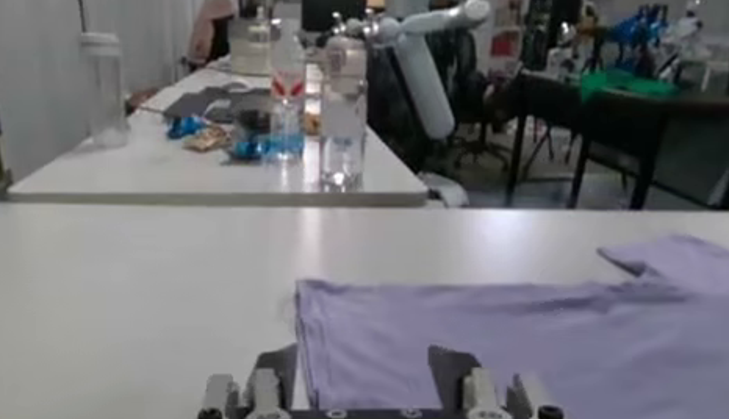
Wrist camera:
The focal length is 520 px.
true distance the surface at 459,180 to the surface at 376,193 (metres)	3.0
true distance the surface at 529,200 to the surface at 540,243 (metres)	2.9
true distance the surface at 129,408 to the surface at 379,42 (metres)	1.9
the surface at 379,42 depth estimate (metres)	2.0
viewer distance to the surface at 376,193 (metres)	0.7
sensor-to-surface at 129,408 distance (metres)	0.3
